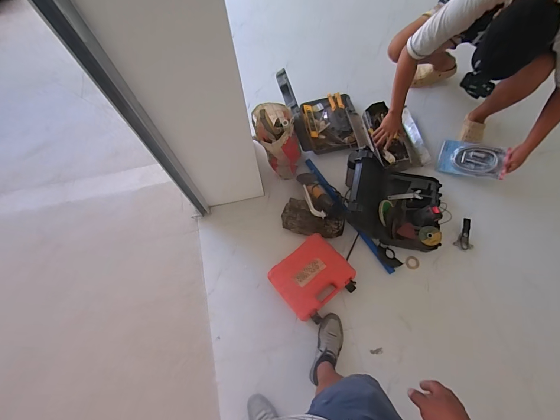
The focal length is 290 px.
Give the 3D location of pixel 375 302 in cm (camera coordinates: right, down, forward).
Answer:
(41.3, 40.2, 125.9)

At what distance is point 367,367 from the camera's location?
117.2 cm

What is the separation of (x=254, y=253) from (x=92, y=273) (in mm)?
856

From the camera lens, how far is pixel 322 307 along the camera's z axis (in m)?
1.220

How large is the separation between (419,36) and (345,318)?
120.9 cm

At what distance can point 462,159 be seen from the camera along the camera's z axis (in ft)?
4.767

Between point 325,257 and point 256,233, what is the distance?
37.7cm

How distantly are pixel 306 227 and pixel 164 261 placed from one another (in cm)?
72.6

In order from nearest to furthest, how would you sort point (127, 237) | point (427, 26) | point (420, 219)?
point (427, 26)
point (420, 219)
point (127, 237)

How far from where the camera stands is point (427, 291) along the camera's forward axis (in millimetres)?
1284

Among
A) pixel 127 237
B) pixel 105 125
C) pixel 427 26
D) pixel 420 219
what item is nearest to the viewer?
pixel 427 26

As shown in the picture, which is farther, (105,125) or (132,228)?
(105,125)

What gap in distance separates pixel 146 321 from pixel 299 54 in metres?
1.756

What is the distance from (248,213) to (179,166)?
490 millimetres

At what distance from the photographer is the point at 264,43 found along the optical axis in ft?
6.065

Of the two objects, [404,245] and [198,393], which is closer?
[198,393]

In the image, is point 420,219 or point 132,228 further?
point 132,228

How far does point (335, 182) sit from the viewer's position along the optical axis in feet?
4.896

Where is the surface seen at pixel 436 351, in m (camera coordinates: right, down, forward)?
(0.633, 0.572, 1.180)

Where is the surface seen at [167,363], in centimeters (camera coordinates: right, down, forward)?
(-48.0, 65.2, 124.1)

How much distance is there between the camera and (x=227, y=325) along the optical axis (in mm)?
1271

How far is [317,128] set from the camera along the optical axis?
5.161 ft

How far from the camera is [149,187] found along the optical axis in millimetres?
1495
